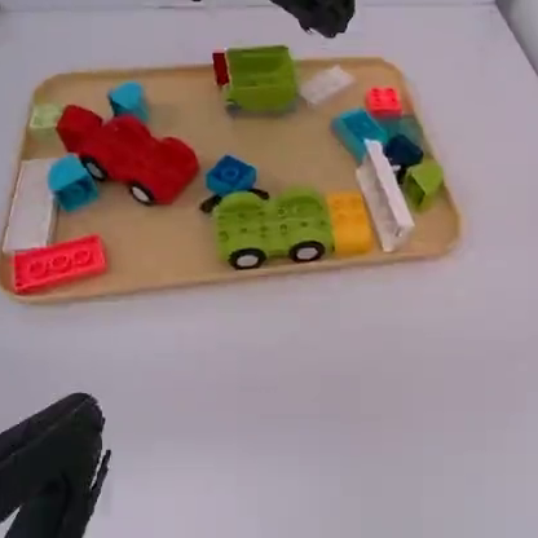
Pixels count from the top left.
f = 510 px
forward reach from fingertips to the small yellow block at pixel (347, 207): 13 in
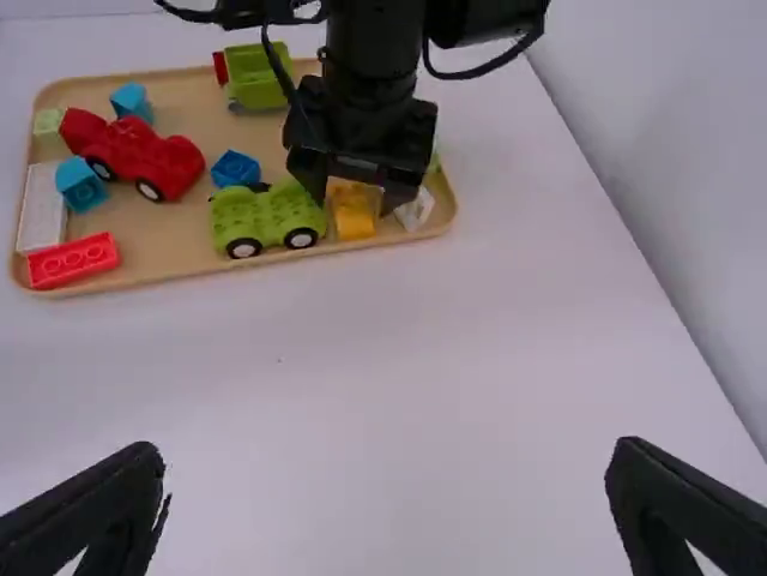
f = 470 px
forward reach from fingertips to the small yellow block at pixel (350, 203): 14 in
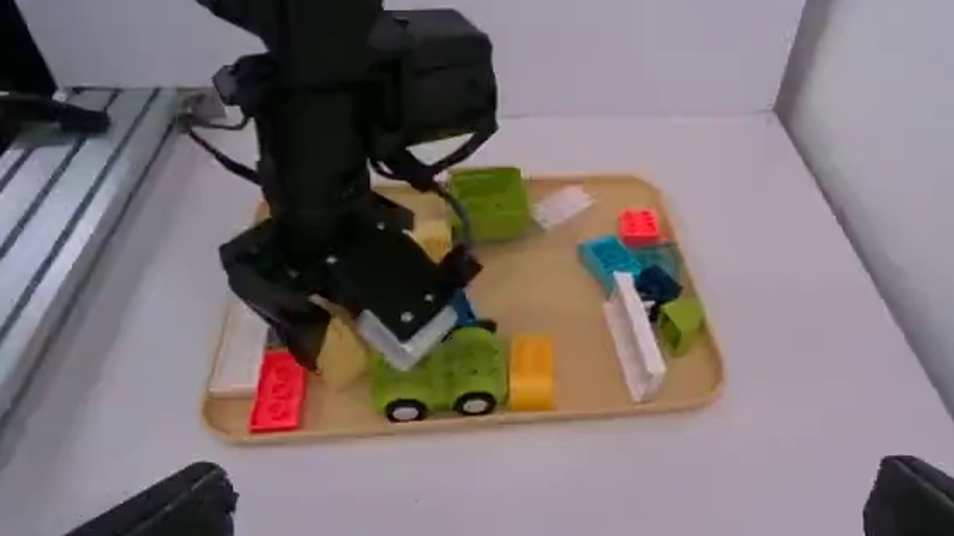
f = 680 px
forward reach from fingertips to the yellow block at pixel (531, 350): 14 in
